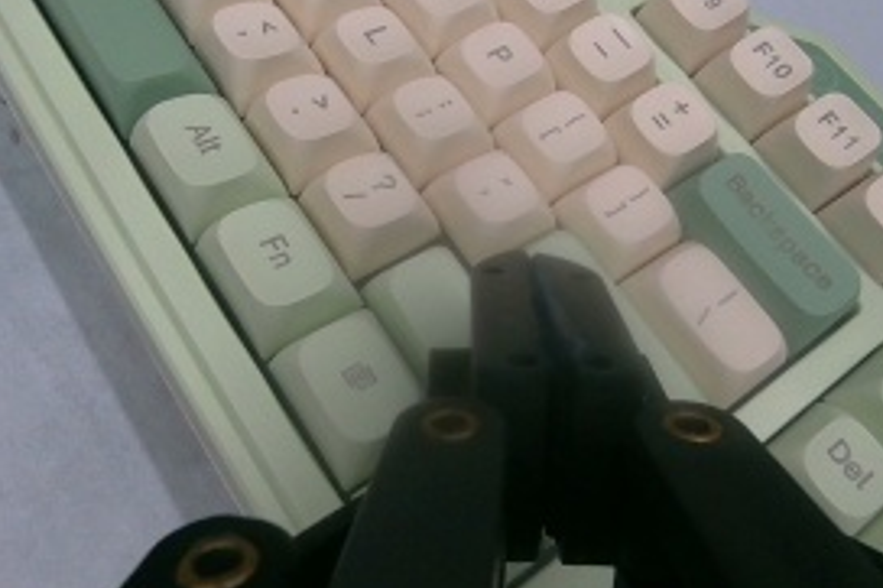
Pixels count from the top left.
**The space bar would linger in the frame longest under a pan in which direction, left or right?**
left

**Sorting the green key located at (745, 219) and the space bar by pixel row counted from the top, smallest first, which ends up first in the list: the green key located at (745, 219) or the space bar?**
the space bar

**Hauling the green key located at (745, 219) over to the space bar, which side of the green key located at (745, 219) is the leading side, left or right?**
left

**Would it be wrong to say the green key located at (745, 219) is in the right half of the picture?**
no

